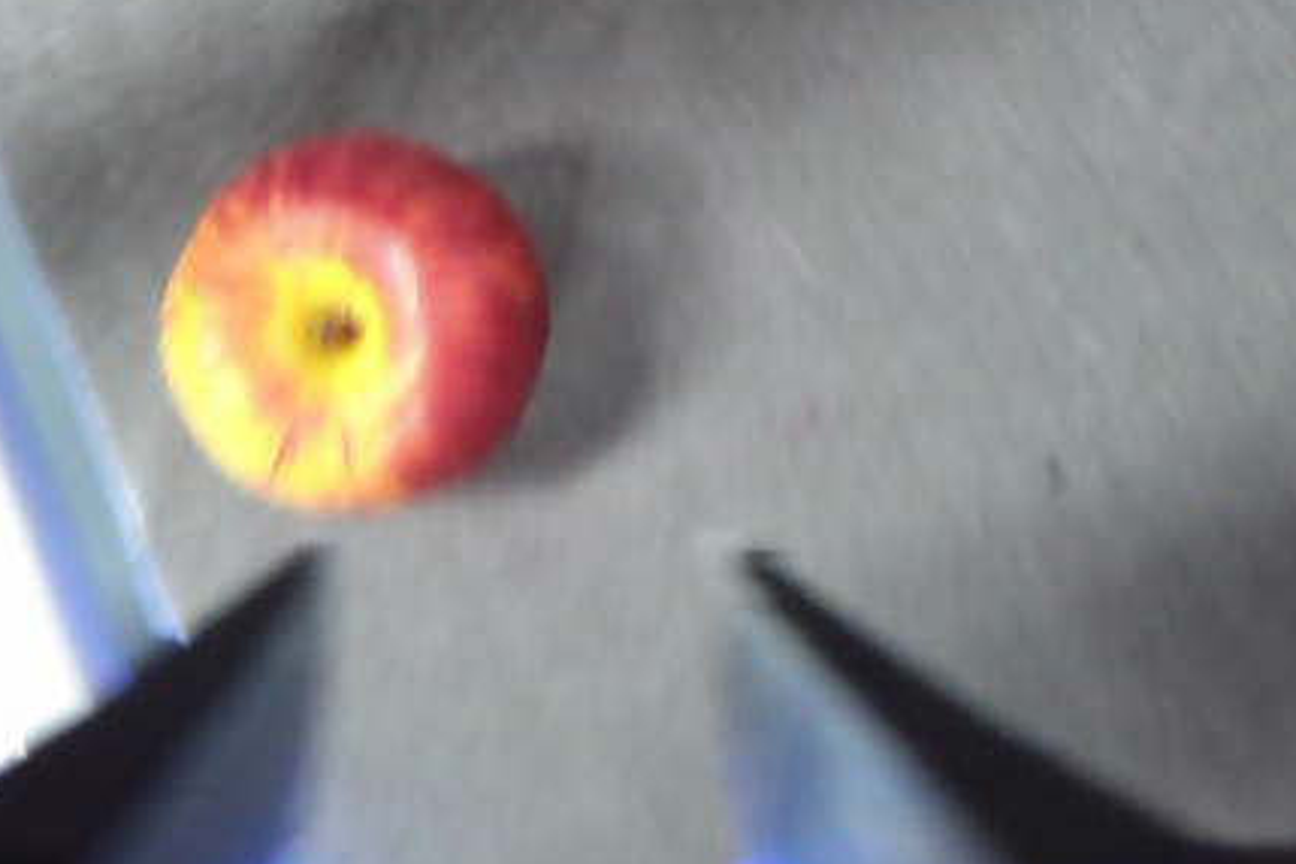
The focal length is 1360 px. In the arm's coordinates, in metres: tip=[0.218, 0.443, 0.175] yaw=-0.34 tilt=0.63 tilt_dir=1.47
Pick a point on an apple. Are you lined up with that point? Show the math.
Apple: at (351, 306)
Going straight down, the gripper lands at: (657, 617)
Error right in the image ≈ -0.052 m
Error up in the image ≈ 0.055 m
Image right, in the arm's axes = (cos(yaw), sin(yaw)) = (cos(-0.34), sin(-0.34)) = (0.943, -0.333)
Image up, in the arm's axes = (-sin(yaw), cos(yaw)) = (0.333, 0.943)
Move = error right × image right + error up × image up = -0.052 × (0.943, -0.333) + 0.055 × (0.333, 0.943) = (-0.031, 0.069) m
Target = tip + move = (0.218, 0.443) + (-0.031, 0.069) = (0.187, 0.512) m
Distance to move = √((-0.031)² + 0.069²) = 0.076 m
Lined up (within 0.02 m)? 0.076 ≥ 0.02, so no
